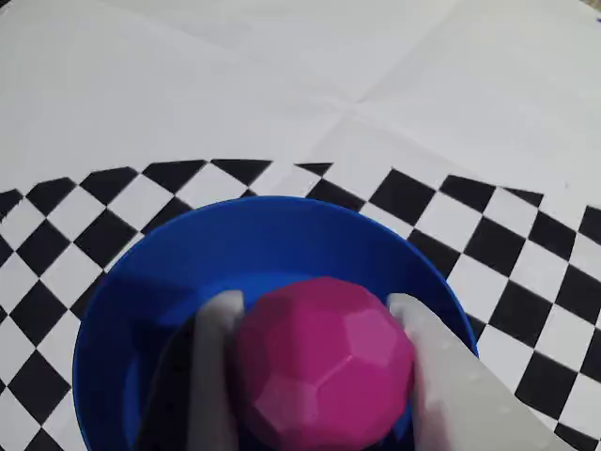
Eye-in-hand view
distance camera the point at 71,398 ~13.6cm
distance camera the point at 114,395 ~12.6cm
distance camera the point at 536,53 ~26.1cm
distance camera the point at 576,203 ~19.9cm
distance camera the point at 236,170 ~19.4cm
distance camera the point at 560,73 ~25.2cm
